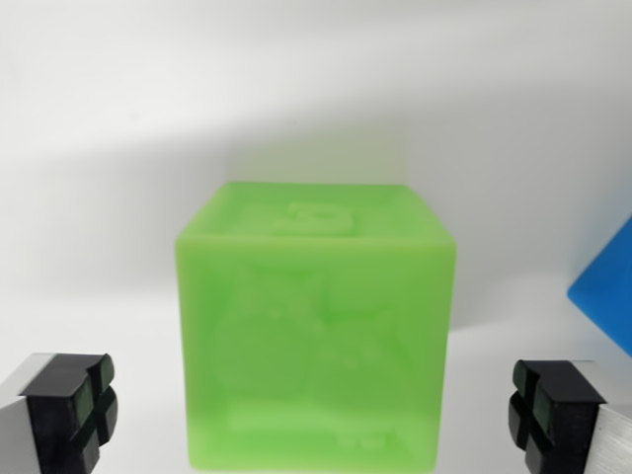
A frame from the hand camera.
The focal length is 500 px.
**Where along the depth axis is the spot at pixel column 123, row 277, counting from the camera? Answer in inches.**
Roughly 6.1 in from the viewpoint.

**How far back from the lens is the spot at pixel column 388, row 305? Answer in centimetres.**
9.9 cm.

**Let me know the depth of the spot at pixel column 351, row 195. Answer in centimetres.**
Roughly 13.5 cm.

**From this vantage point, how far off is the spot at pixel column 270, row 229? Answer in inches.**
About 4.0 in from the camera.

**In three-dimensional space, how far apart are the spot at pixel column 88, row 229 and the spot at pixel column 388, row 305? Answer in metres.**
About 0.100 m, straight-line.

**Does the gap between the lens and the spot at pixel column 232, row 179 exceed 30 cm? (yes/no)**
no

